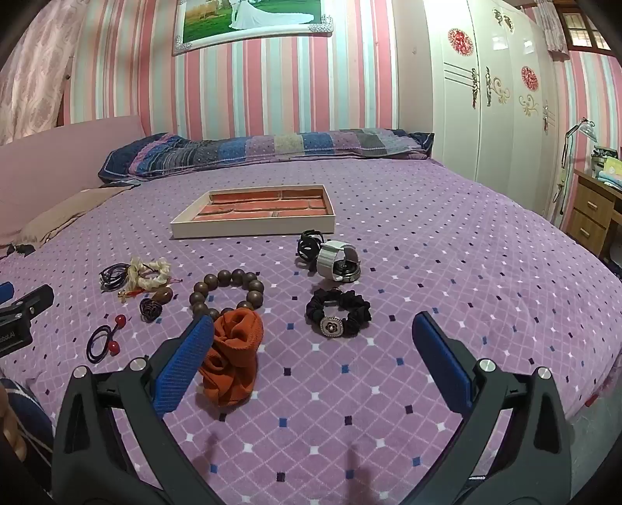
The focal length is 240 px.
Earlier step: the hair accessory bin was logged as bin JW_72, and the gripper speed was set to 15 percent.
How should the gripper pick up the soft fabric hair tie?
Pinch a fold of the fabric gently and lift it straight up so it doesn't drag the beads beside it.
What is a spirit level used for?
It is used to check whether a surface is perfectly horizontal or vertical.
Would you say the orange scrunchie at (x=230, y=358) lies more than 28 cm from where the camera is?
no
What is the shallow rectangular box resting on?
It is resting on the bed, on top of the purple patterned sheet.
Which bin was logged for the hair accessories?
The hair accessories were logged for bin JW_72.
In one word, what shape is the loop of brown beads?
Round
